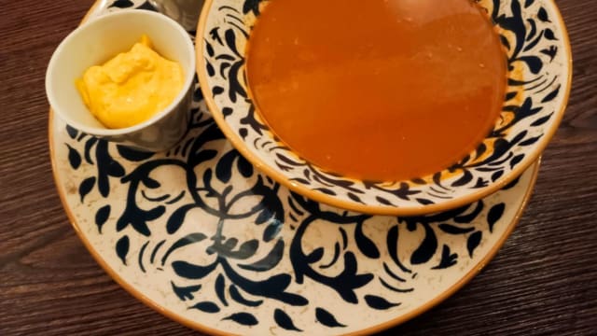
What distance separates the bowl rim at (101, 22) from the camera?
Approx. 0.38 m.
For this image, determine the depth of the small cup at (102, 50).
Approx. 0.38 m.
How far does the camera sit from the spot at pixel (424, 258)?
Approx. 0.36 m.
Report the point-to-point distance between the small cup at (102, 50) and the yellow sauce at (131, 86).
Approx. 0.03 m.
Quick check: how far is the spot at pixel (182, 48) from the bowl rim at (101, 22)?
Approx. 0.04 m.
